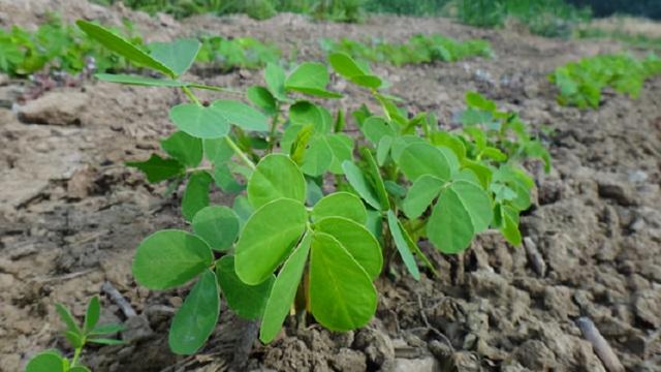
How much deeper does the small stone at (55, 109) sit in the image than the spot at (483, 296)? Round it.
26 cm.
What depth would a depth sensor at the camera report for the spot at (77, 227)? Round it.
46 cm.
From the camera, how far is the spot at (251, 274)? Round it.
27 cm.
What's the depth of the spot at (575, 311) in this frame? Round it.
40 cm.
